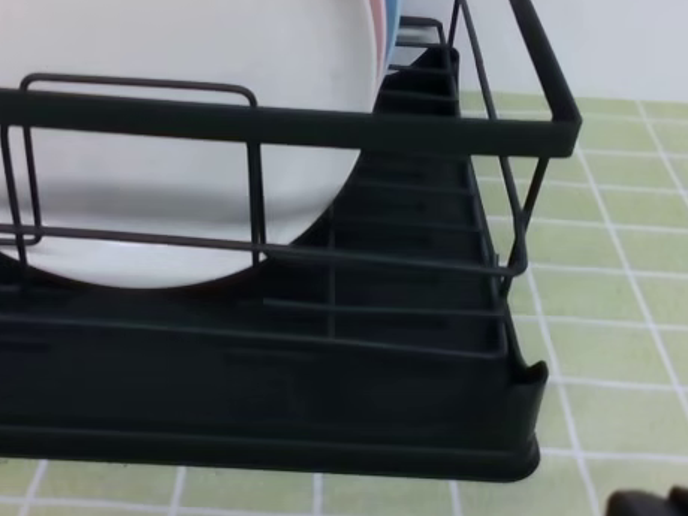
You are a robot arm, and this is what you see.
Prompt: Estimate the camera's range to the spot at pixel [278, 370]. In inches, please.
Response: Its depth is about 13.4 in.

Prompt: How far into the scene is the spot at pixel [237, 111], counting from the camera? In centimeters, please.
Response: Its depth is about 27.0 cm.

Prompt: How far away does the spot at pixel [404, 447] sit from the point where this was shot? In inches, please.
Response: The depth is 12.5 in.

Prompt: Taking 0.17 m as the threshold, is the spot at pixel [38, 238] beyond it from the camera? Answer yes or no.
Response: Yes

